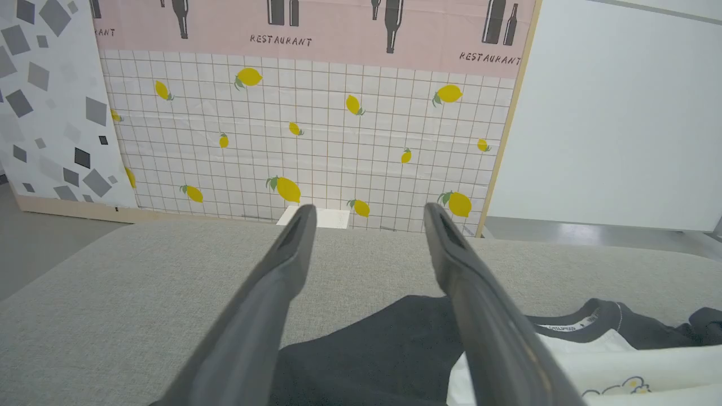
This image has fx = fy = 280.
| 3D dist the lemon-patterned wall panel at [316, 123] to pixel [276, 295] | 83.1 centimeters |
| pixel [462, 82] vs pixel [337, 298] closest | Pixel [337, 298] |
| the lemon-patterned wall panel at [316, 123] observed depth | 86.3 centimeters |
